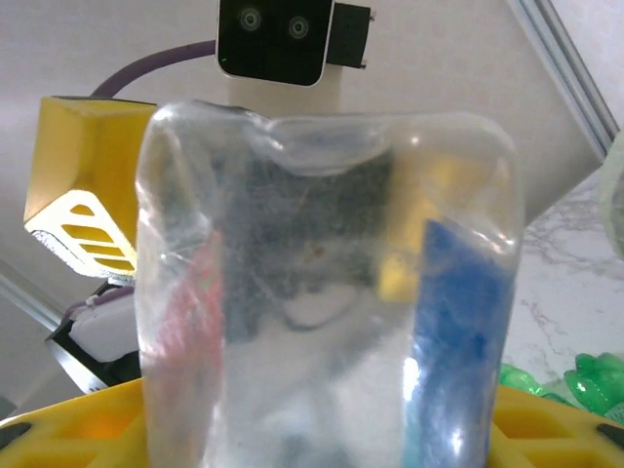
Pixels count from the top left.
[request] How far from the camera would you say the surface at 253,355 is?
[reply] 61 millimeters.
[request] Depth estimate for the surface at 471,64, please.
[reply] 689 millimeters.
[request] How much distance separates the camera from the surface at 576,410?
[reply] 68 millimeters.
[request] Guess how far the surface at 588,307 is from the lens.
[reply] 519 millimeters.
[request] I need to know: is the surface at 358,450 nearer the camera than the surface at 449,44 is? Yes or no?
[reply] Yes.
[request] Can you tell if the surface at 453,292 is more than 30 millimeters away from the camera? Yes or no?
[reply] Yes.
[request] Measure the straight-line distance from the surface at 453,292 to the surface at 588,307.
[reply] 586 millimeters.
